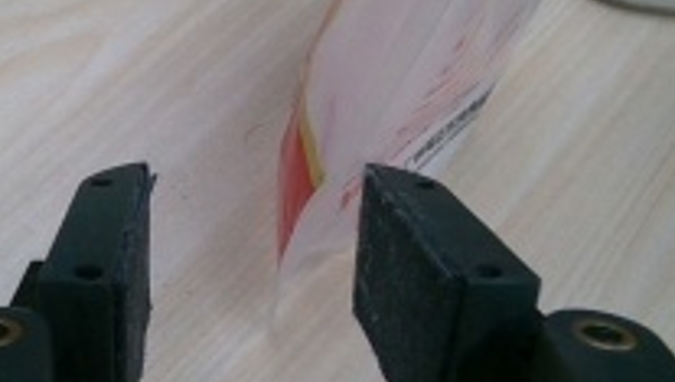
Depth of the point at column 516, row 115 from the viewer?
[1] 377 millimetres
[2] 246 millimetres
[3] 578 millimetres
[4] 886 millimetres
[2] 246 millimetres
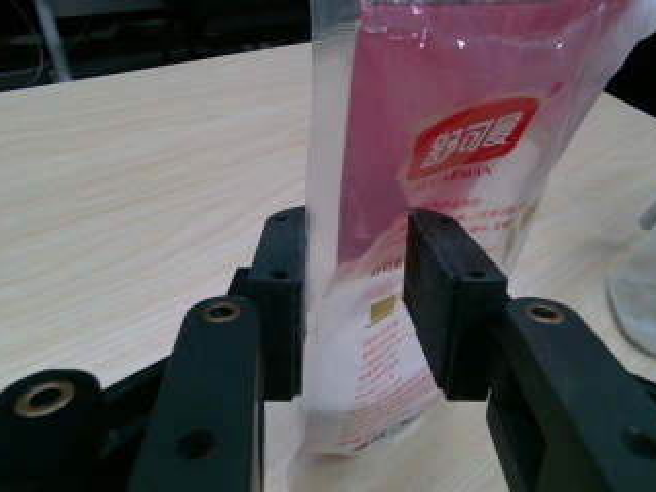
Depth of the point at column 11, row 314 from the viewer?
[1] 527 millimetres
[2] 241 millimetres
[2] 241 millimetres
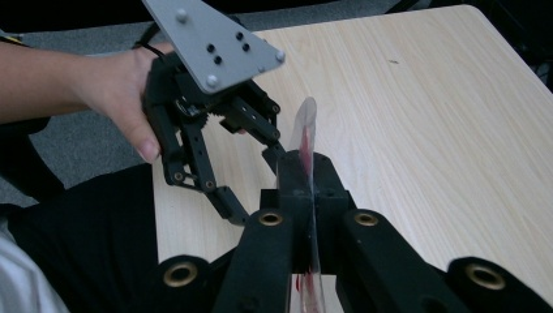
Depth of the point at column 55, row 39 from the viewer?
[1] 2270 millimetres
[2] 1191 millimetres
[2] 1191 millimetres
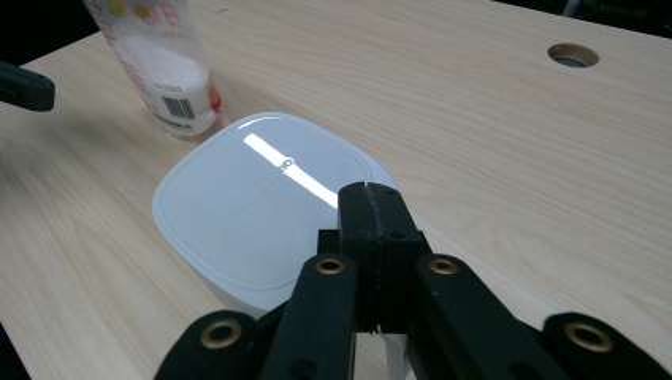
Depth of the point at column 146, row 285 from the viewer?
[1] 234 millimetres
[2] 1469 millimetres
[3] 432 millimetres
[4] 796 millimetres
[1] 234 millimetres
